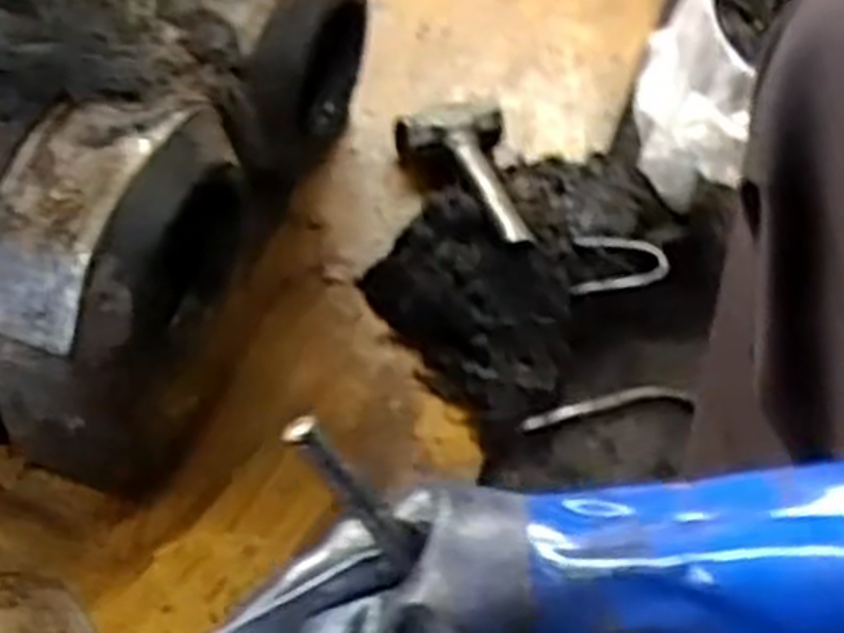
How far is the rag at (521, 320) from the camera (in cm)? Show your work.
Edges: (422, 376), (645, 182)
Actual span ~ 24.4 cm
Apparent span = sqrt((645 - 422)**2 + (376 - 182)**2) = 296 px
Focal length ~ 1140 px
Depth = focal length * actual span / apparent span = 1140 * 24.4 / 296 = 94.0 cm
